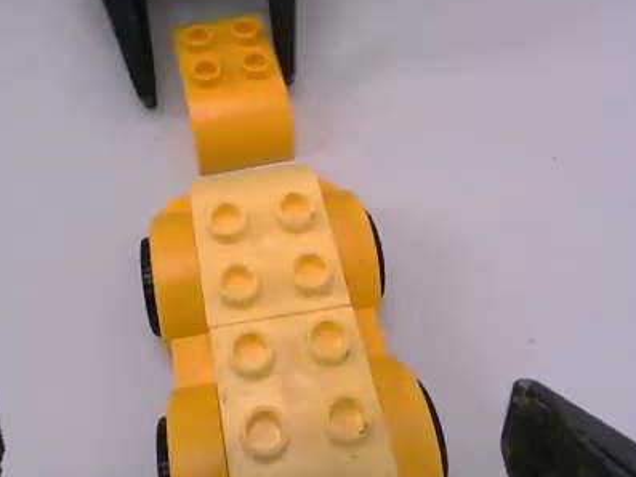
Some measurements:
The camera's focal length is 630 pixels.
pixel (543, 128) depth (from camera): 8.8 inches
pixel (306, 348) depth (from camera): 5.2 inches
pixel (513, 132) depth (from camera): 8.7 inches
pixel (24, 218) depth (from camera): 7.4 inches
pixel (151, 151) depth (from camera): 8.0 inches
